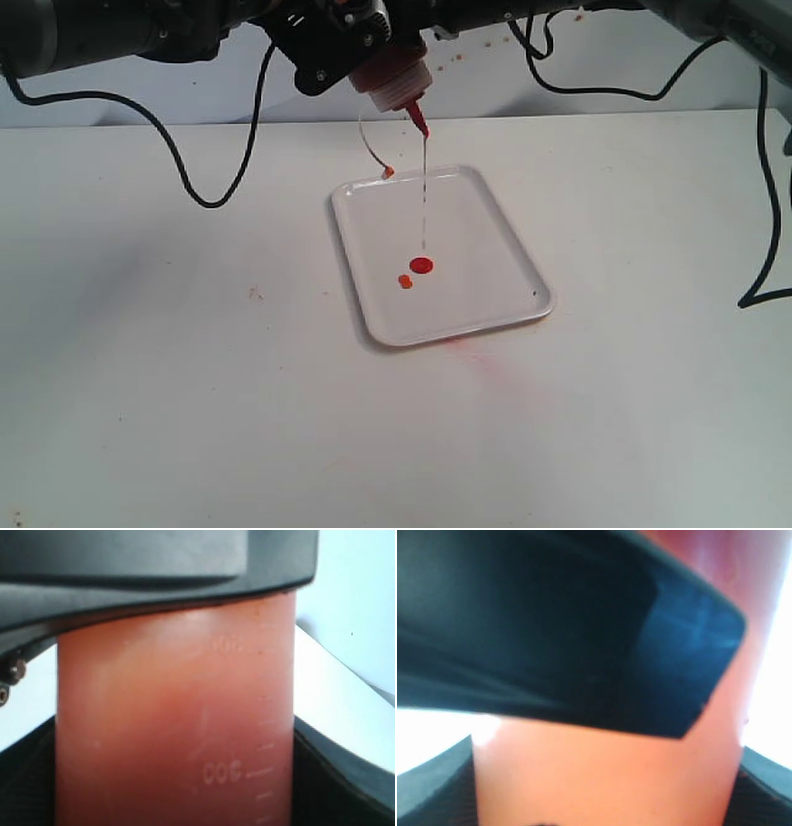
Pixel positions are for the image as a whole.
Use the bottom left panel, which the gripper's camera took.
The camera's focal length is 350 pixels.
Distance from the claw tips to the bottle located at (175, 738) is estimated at 0.047 metres.
